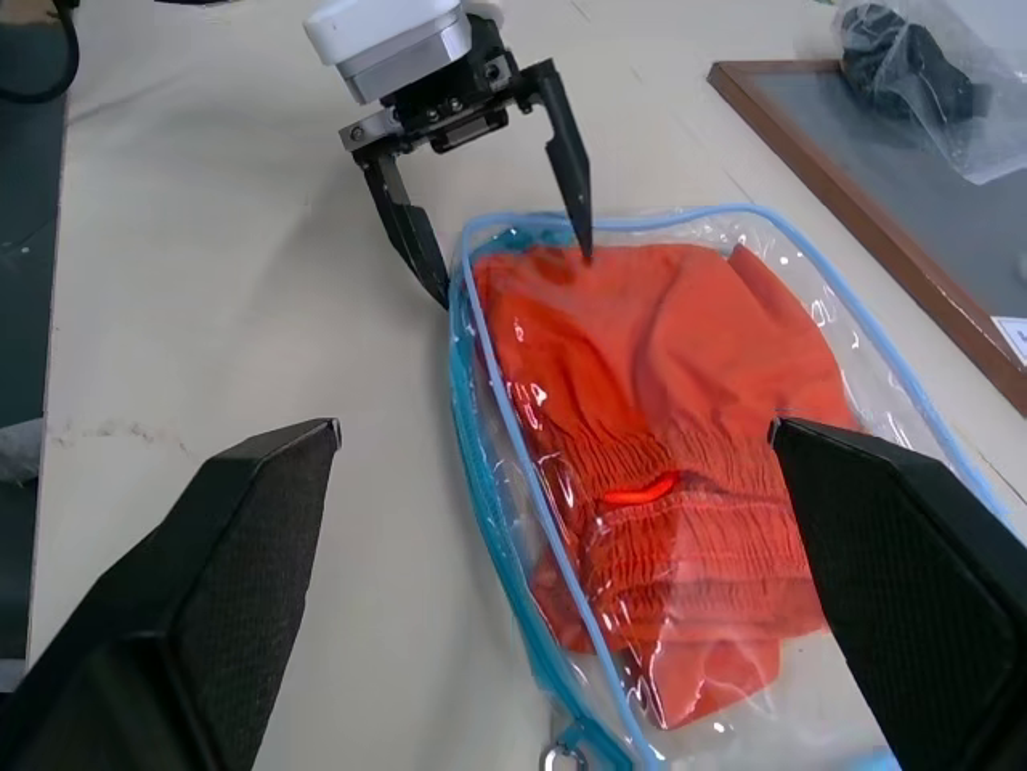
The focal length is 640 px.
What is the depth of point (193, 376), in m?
0.272
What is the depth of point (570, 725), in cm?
20.4
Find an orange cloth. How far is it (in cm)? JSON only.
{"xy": [650, 360], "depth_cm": 25.7}
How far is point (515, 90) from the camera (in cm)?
24.8
